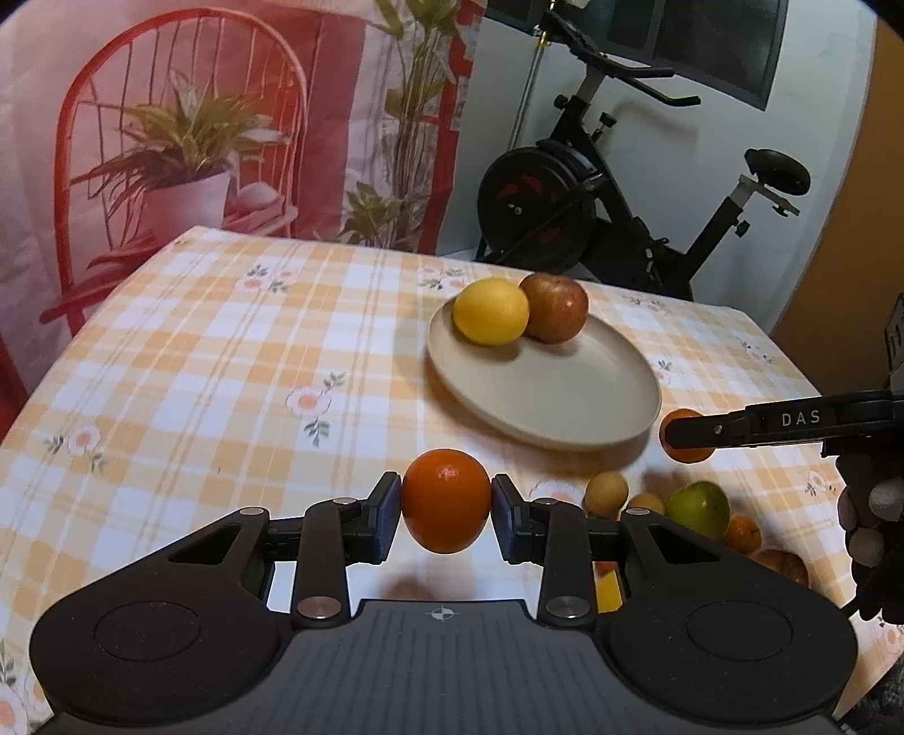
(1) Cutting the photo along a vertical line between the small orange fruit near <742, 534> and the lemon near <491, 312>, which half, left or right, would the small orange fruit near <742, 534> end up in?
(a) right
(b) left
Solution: (a)
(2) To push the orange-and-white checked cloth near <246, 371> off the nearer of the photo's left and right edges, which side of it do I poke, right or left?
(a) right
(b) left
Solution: (a)
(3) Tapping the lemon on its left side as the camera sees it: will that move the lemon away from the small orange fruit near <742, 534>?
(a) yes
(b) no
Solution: (b)
